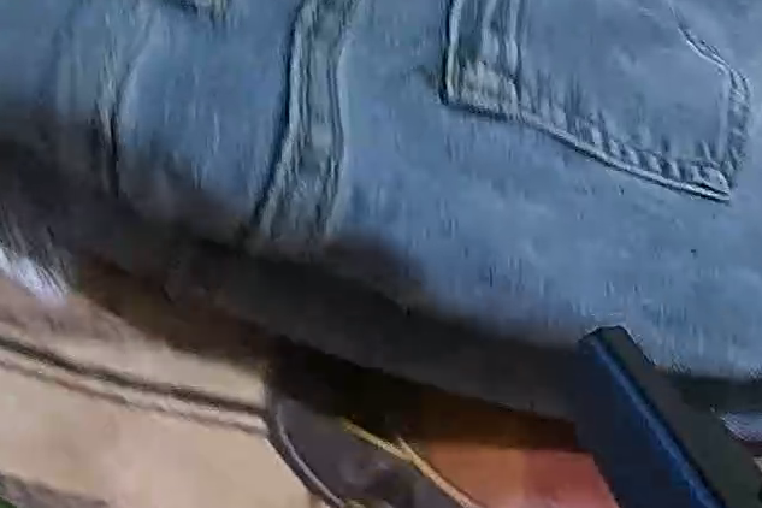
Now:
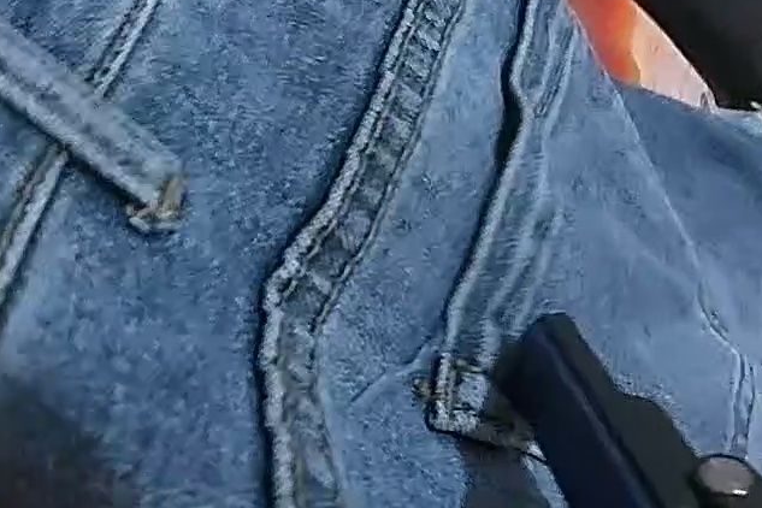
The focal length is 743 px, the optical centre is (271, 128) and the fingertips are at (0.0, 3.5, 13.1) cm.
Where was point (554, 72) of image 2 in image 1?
out of view
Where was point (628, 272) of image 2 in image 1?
[602, 11]
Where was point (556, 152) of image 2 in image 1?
out of view
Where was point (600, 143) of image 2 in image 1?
out of view
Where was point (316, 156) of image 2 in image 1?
out of view
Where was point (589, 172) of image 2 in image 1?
out of view
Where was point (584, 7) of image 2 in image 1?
out of view
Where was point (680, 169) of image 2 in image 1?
out of view
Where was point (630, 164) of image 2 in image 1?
out of view
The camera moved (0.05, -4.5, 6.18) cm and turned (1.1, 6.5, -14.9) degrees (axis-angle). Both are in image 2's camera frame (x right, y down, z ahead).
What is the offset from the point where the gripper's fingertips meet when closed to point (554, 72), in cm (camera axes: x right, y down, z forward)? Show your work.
In image 1: out of view, so can't triangulate
Depth by eye ≈ 15.2 cm
Right of the camera ≈ 6.1 cm
Down from the camera ≈ -1.2 cm
Offset = (right, down, depth) − fingertips = (6.1, -1.2, 15.2) − (0.0, 3.5, 13.1) = (6.1, -4.7, 2.1) cm
Would closing now pinch that exact spot? no
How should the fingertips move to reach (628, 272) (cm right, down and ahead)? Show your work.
In image 1: (602, 11)
Lens distortion: too large to triangulate
Depth by eye ≈ 15.0 cm
Right of the camera ≈ 8.0 cm
Down from the camera ≈ 3.2 cm
Offset = (right, down, depth) − fingertips = (8.0, 3.2, 15.0) − (0.0, 3.5, 13.1) = (8.0, -0.3, 1.9) cm
Would closing now pinch that exact spot? no
